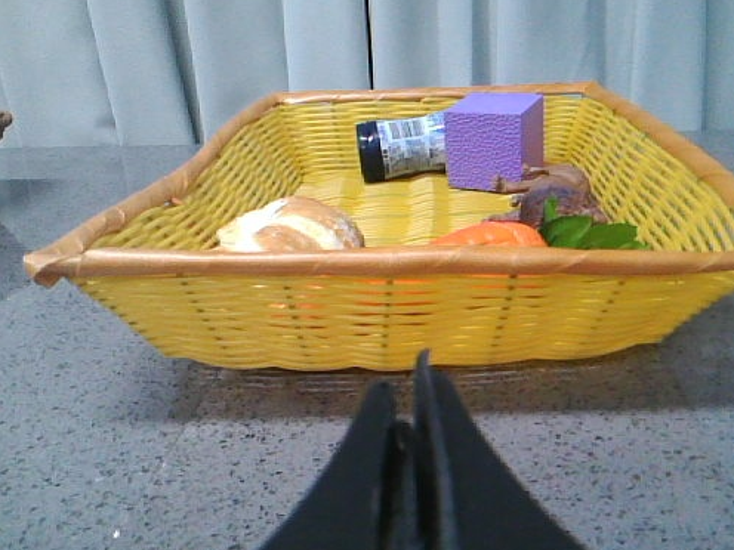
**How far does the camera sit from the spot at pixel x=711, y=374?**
Around 0.313 m.

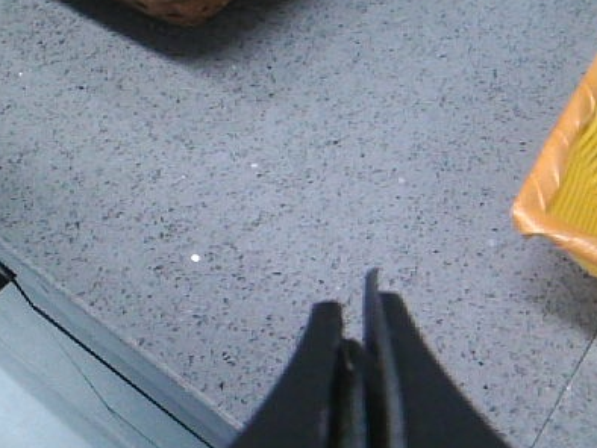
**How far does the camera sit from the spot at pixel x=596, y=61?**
Around 0.338 m.

